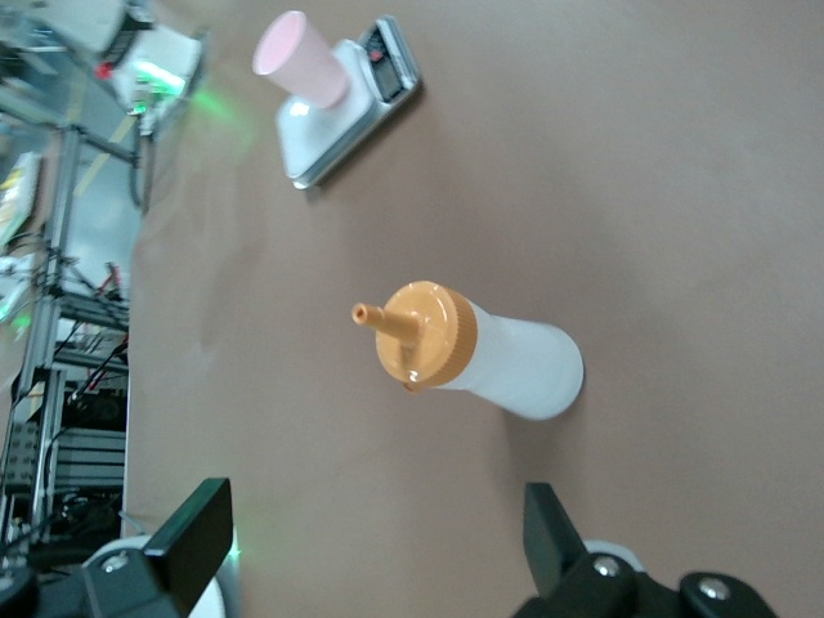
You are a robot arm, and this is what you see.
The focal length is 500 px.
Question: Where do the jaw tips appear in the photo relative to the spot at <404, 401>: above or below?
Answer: below

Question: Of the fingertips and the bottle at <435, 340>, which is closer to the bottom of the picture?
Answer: the fingertips

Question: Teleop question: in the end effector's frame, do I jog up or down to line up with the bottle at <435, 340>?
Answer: up

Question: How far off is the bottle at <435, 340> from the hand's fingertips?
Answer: ~0.094 meters

